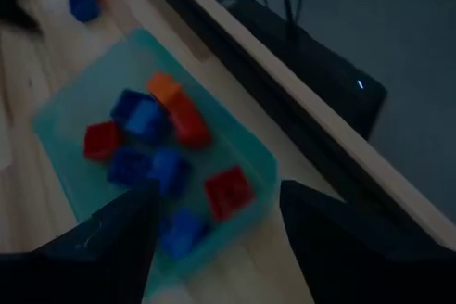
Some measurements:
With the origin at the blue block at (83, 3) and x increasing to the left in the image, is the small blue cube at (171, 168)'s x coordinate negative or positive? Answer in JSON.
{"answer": "negative"}

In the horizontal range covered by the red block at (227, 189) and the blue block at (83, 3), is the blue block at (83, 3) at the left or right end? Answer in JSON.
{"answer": "left"}

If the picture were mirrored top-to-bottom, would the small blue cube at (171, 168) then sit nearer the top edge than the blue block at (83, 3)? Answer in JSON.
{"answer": "yes"}

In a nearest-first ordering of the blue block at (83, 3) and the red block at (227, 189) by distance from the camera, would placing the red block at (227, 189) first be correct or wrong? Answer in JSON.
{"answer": "correct"}

